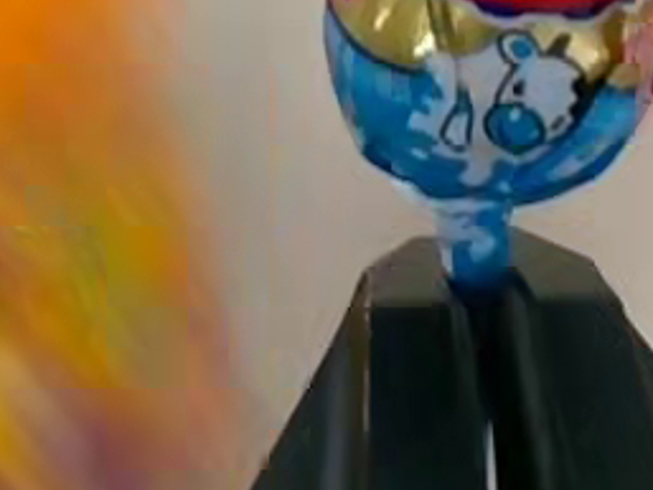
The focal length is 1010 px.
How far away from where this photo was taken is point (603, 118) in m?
0.078

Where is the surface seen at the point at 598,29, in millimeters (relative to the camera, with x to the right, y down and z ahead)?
(21, -17, 76)

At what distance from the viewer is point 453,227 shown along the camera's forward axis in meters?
0.084

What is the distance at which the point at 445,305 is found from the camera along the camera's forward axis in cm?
8.0

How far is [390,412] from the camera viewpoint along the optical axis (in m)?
0.069

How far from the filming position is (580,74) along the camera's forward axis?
0.250ft

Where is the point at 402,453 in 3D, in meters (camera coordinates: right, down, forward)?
(0.005, 0.013, 0.066)

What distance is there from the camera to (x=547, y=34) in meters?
0.076

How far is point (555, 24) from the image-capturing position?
2.98 inches

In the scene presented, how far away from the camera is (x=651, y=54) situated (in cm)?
7.9

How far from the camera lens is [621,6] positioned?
0.077 m
